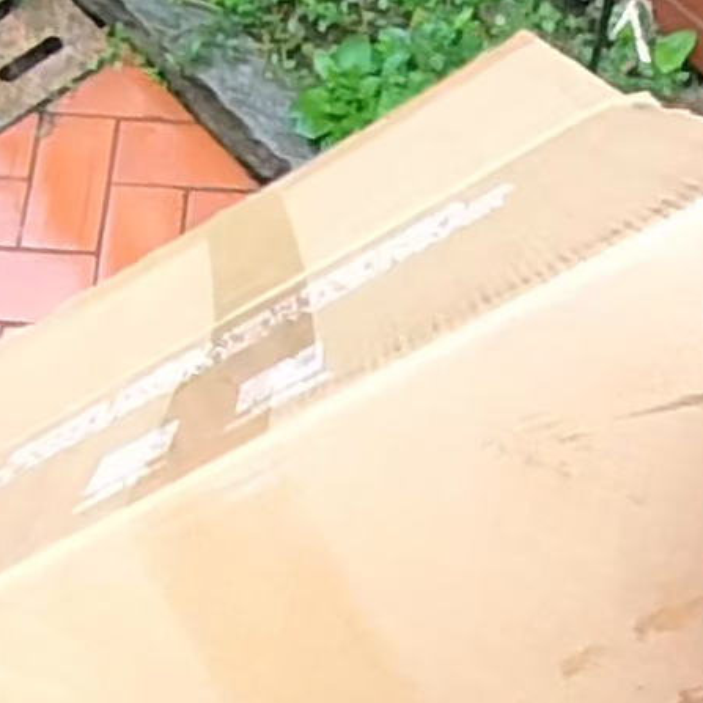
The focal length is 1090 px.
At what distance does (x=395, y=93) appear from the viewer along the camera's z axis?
1265mm

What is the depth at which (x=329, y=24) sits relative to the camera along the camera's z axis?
4.375 feet

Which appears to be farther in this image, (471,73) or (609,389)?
(471,73)

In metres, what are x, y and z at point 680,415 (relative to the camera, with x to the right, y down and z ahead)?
(0.088, 0.017, 0.299)

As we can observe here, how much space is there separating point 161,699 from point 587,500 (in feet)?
0.454

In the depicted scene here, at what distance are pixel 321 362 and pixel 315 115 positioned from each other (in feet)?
3.103

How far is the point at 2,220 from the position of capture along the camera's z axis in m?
1.323

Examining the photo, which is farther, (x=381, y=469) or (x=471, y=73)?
(x=471, y=73)

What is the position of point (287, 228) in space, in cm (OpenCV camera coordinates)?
(-3.2, -6.1, 54.0)

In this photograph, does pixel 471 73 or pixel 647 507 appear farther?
pixel 471 73

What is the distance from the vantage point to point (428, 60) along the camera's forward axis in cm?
124.7

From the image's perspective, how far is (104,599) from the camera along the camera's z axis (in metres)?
0.320

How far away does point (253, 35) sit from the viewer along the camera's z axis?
4.339 ft

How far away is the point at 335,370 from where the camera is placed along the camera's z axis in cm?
32.6

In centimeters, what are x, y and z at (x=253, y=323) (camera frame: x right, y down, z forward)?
(-4.0, -1.2, 44.5)

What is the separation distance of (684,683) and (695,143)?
0.516 ft

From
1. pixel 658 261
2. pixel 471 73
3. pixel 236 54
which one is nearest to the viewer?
pixel 658 261

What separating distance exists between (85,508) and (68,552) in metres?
0.019

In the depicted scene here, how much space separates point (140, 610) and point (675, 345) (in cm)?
17.0

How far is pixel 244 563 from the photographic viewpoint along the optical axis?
31.9 cm

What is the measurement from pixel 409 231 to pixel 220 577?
0.180 meters

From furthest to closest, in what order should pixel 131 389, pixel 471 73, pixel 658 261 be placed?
1. pixel 471 73
2. pixel 131 389
3. pixel 658 261

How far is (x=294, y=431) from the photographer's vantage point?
1.008 ft
